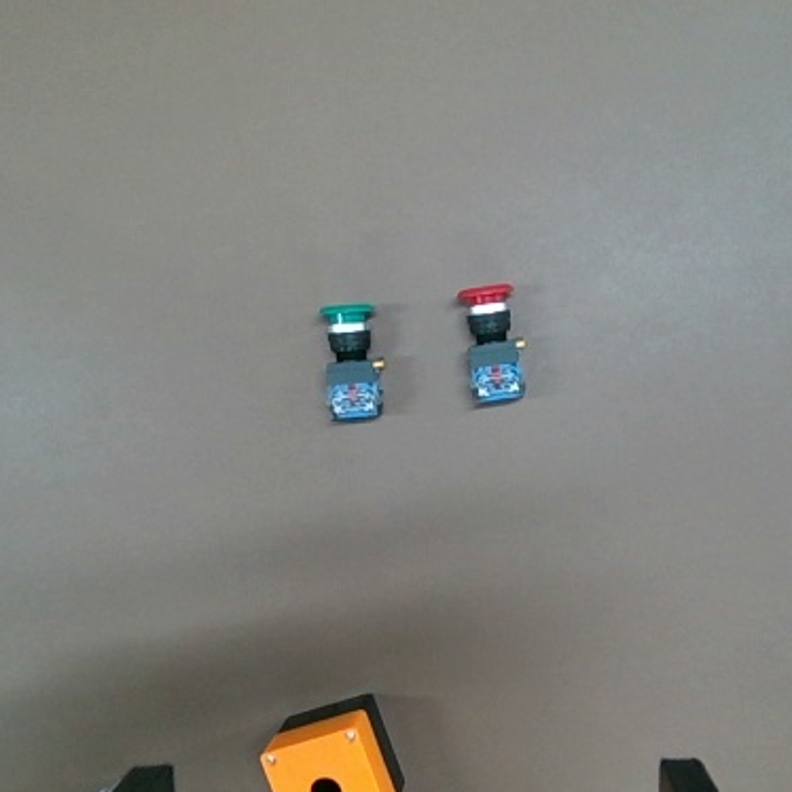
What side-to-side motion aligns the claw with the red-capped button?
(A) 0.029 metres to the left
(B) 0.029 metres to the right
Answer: (B) 0.029 metres to the right
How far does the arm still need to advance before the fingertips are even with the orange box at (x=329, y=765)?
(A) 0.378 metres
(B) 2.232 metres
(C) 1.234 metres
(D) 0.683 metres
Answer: (A) 0.378 metres
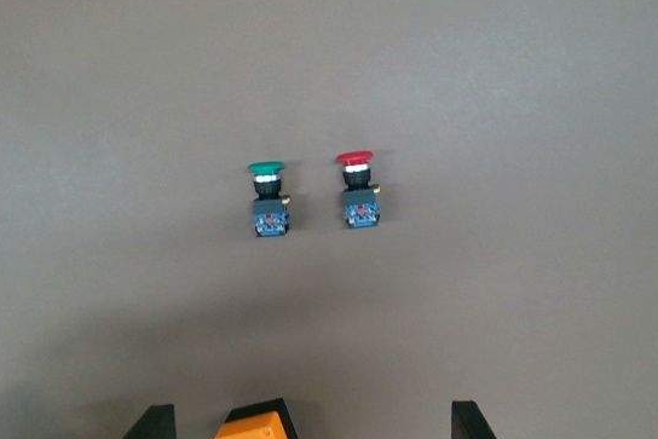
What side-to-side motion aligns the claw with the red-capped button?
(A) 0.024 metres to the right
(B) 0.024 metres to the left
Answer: (A) 0.024 metres to the right
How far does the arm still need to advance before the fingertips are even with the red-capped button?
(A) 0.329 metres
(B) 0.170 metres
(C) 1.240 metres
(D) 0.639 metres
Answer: (A) 0.329 metres
